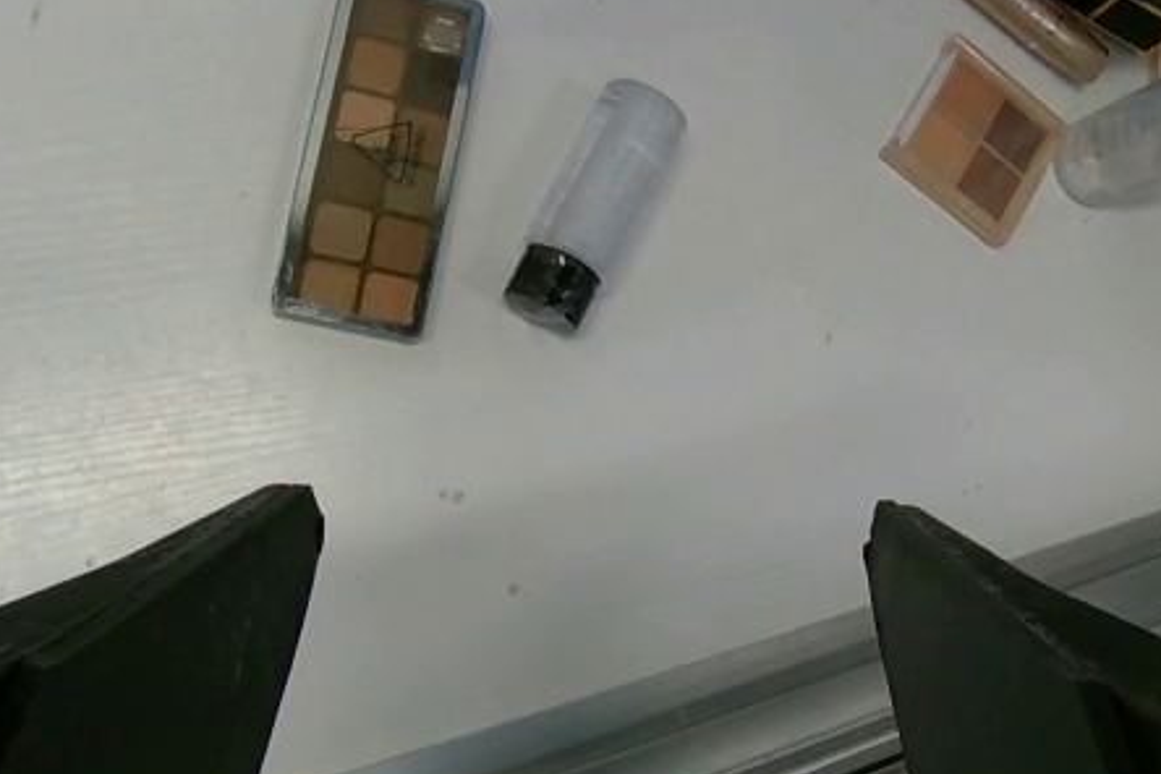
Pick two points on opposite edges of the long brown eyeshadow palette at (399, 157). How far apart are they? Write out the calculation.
True size ~ 5.0 cm
Edges: (311, 139), (454, 169)
Size in pixels = sqrt((454 - 311)**2 + (169 - 139)**2) = 146 px
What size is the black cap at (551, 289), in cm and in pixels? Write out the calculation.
True size ~ 2.7 cm
Edges: (517, 272), (587, 307)
Size in pixels = sqrt((587 - 517)**2 + (307 - 272)**2) = 78 px
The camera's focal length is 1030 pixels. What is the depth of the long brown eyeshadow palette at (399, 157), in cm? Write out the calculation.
Distance = focal length * true size / size in pixels = 1030 * 5.0 / 146 = 35.3 cm
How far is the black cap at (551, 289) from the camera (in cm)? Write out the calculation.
Distance = focal length * true size / size in pixels = 1030 * 2.7 / 78 = 35.7 cm
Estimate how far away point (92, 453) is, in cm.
33.2
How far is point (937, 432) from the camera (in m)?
0.43
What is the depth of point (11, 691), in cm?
7.7
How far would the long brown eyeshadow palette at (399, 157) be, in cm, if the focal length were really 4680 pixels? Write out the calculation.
Distance = focal length * true size / size in pixels = 4680 * 5.0 / 146 = 160.3 cm
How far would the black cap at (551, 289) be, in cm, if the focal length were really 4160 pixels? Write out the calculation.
Distance = focal length * true size / size in pixels = 4160 * 2.7 / 78 = 144.0 cm
